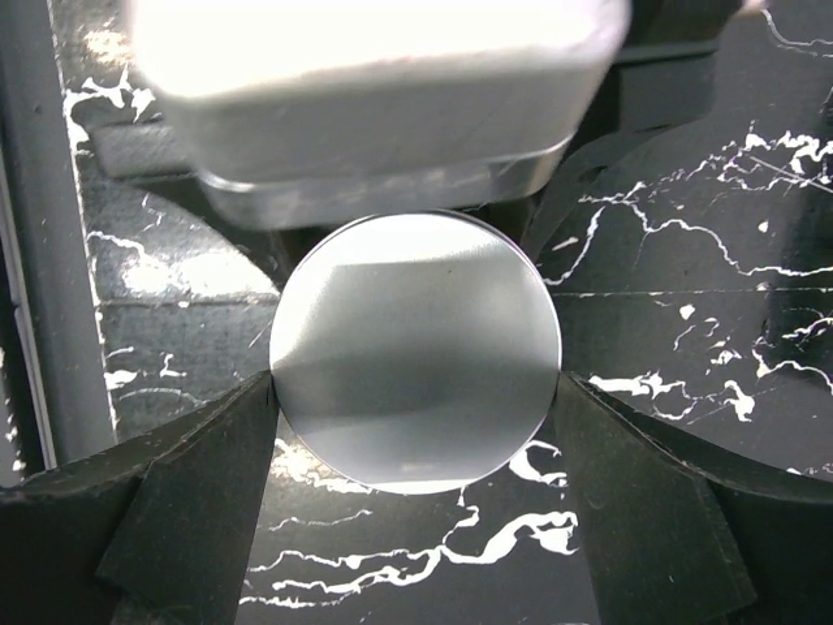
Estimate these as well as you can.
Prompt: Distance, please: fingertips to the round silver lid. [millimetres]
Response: 12 mm

